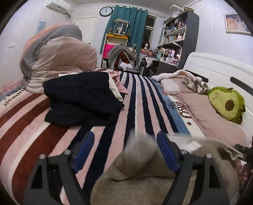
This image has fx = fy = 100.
The striped blanket seen at x=139, y=98 lies at roughly 597 mm from the camera.
Comparing the rolled duvet seen at x=58, y=58 with the spot at pixel x=155, y=82, the nearer to the camera is the rolled duvet seen at x=58, y=58.
Going straight from the striped blanket seen at x=139, y=98 to the rolled duvet seen at x=58, y=58 covers 543 mm.
Along the camera's viewing axis, the spot at pixel x=160, y=95 is 711 mm out.
The spot at pixel x=158, y=68 lies at a distance from the spot at pixel x=160, y=95 of about 812 mm.
The z-distance from the camera to the spot at pixel x=125, y=47 is 1678 mm.
